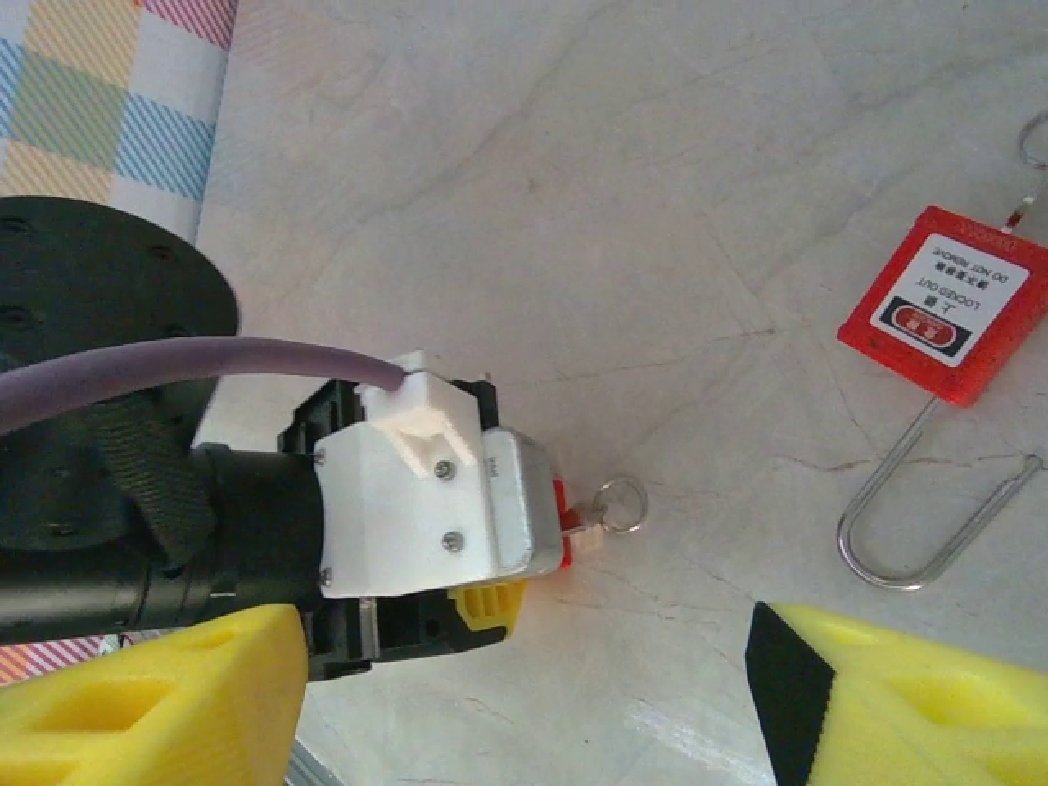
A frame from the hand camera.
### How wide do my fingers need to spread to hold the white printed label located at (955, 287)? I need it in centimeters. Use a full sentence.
To fit around the white printed label located at (955, 287), the fingers should spread 2.6 centimeters.

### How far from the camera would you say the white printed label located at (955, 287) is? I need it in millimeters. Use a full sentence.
The white printed label located at (955, 287) is at a depth of 176 millimeters.

